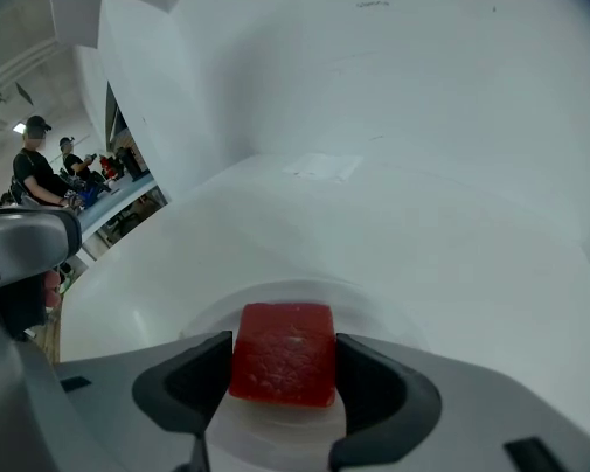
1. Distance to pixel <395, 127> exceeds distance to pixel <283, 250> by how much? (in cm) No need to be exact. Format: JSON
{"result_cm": 4}
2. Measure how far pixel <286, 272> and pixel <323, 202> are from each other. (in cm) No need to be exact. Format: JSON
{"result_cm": 12}
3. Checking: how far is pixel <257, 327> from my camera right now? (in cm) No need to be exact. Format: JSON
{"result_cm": 8}
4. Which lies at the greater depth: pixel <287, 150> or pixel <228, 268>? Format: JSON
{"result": "pixel <287, 150>"}
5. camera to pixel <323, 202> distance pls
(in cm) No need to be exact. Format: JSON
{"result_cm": 24}
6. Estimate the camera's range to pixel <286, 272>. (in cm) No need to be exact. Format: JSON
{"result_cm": 16}
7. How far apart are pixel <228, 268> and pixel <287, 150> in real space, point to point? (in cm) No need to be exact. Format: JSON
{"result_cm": 31}
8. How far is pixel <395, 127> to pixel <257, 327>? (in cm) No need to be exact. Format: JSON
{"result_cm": 31}
